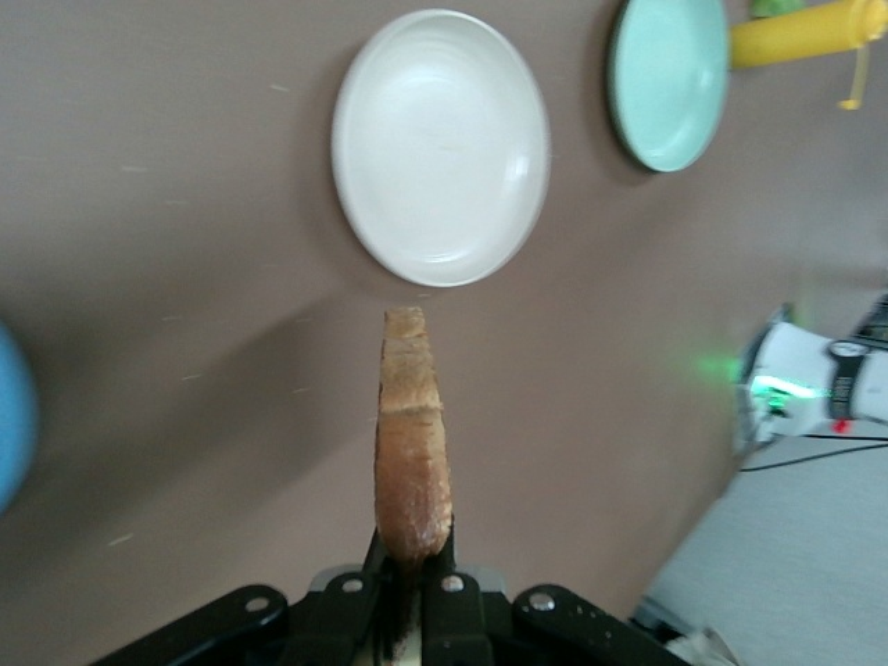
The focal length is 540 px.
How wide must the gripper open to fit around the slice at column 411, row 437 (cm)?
1.7 centimetres

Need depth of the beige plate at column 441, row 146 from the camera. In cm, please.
43.0 centimetres

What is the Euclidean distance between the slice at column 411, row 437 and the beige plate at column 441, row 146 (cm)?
34.8 centimetres

